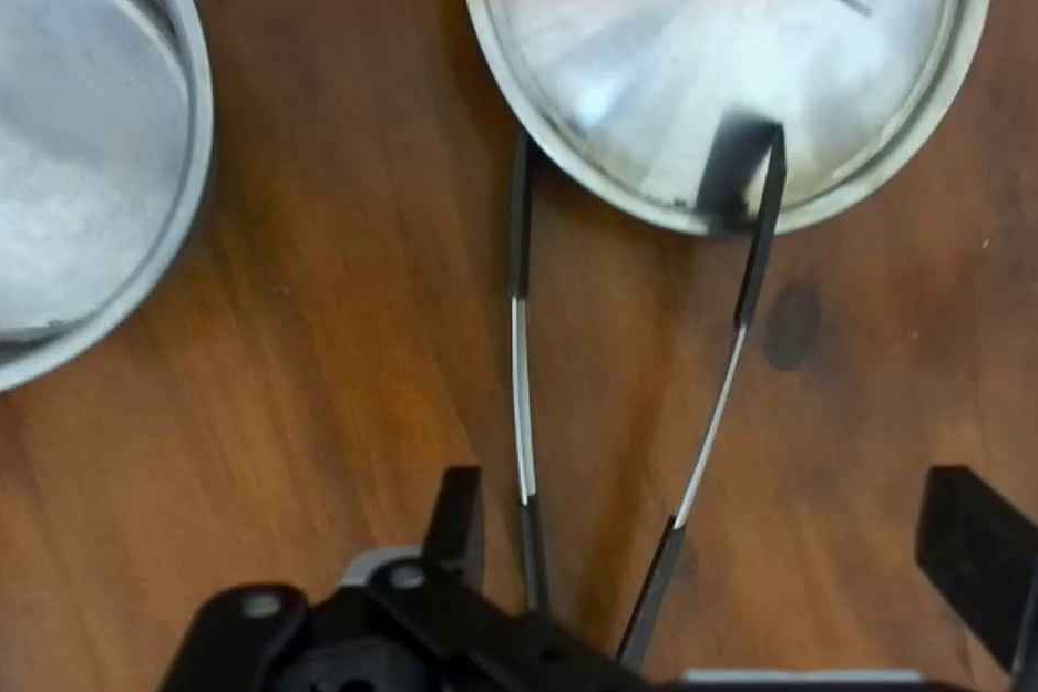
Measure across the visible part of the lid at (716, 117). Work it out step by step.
True size ≈ 15.7 cm
Opposite edges: (516, 117), (942, 117)
Size in pixels = 942 - 516 = 426 px
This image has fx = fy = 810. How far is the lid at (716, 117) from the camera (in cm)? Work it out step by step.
Distance = focal length · true size / size in pixels = 810 · 15.7 / 426 = 29.9 cm
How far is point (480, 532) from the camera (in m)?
0.14
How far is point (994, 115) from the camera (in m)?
0.34
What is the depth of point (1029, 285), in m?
0.35
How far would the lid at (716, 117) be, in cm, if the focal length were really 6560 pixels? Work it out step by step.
Distance = focal length · true size / size in pixels = 6560 · 15.7 / 426 = 241.8 cm
